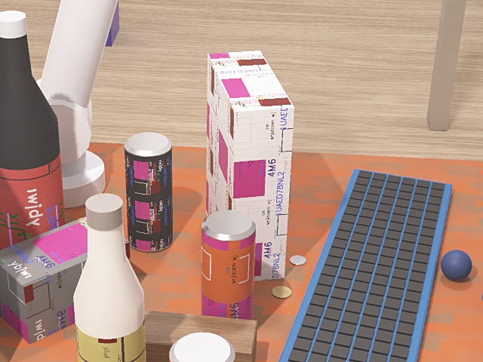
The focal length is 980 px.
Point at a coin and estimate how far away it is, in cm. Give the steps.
Location: (281, 292)
Opposite edges: (272, 292), (290, 292)
Size in the image = 290 - 272 = 18 px
Physical size: about 2.1 cm
Depth = focal length * physical size / size in the image = 980 * 2.1 / 18 = 114.3 cm
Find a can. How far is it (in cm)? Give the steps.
Location: (228, 265)
Opposite edges: (227, 316), (228, 210)
Size in the image = sqrt((228 - 227)^2 + (316 - 210)^2) = 106 px
Physical size: about 10.7 cm
Depth = focal length * physical size / size in the image = 980 * 10.7 / 106 = 98.9 cm
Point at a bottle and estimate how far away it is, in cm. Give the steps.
Location: (109, 290)
Opposite edges: (79, 279), (136, 277)
Size in the image = sqrt((136 - 79)^2 + (279 - 277)^2) = 57 px
Physical size: about 4.7 cm
Depth = focal length * physical size / size in the image = 980 * 4.7 / 57 = 80.8 cm
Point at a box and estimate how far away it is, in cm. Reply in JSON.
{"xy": [250, 151], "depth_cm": 101.2}
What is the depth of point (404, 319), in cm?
101.9
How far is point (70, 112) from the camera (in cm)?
116.1
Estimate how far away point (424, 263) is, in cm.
111.1
